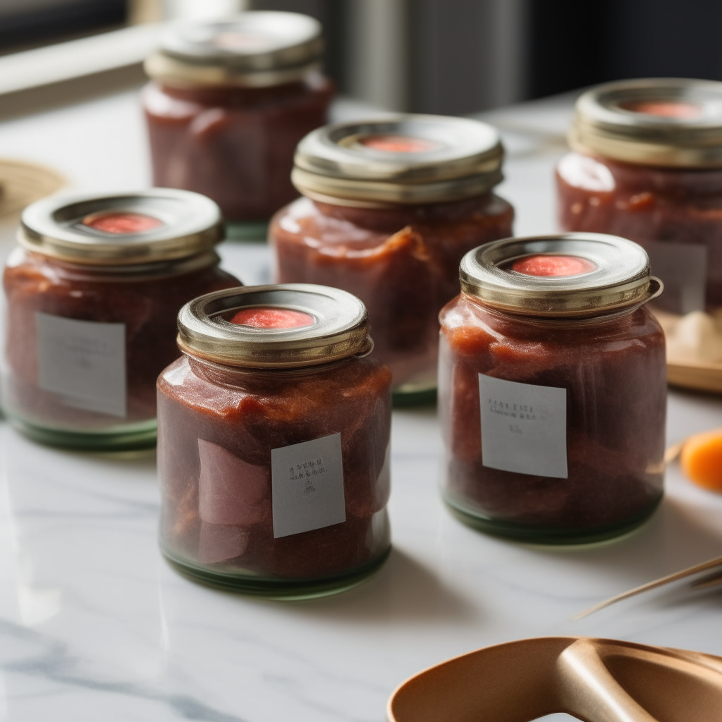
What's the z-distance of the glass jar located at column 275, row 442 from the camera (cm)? about 57.8 cm
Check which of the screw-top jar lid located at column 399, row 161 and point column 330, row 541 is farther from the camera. the screw-top jar lid located at column 399, row 161
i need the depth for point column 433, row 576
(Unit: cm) about 62.0 cm
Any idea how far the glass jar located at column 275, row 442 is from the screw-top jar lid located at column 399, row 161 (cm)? about 16.2 cm
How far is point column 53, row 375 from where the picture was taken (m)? about 0.679 m
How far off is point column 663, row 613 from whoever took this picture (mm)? about 600 mm
